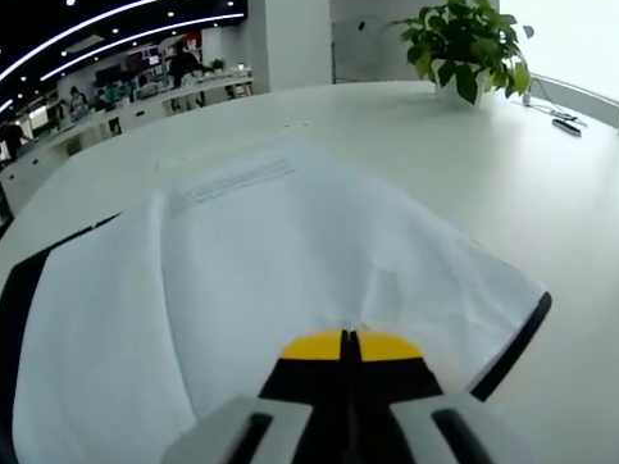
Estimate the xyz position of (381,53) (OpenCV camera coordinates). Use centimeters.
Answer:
(76.2, -204.1, 251.2)

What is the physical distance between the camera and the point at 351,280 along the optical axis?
0.148m

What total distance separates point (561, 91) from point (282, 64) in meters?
2.571

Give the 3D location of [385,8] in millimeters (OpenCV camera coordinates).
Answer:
(757, -2516, 2177)

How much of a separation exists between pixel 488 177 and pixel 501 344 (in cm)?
23.1

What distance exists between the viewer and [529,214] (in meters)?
0.191

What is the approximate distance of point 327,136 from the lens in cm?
39.8

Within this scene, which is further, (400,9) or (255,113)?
(400,9)

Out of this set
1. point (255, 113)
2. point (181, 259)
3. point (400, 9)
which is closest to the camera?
point (181, 259)

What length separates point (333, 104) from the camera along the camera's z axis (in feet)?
2.031

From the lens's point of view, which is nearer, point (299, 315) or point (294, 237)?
point (299, 315)

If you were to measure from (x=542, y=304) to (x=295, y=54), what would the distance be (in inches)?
114.63

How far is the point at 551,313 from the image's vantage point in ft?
0.364

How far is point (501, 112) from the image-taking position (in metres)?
0.573

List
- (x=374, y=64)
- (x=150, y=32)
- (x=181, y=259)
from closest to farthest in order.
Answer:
(x=181, y=259)
(x=374, y=64)
(x=150, y=32)

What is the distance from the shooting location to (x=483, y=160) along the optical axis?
0.293 meters

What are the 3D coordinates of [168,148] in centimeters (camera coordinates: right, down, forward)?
(-28.2, -15.5, 46.0)

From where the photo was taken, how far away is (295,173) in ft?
0.877

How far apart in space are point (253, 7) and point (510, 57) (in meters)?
2.861

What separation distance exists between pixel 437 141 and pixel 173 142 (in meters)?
0.497

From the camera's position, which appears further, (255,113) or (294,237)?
(255,113)

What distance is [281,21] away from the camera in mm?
2060

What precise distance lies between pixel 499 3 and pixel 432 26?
188.3 centimetres
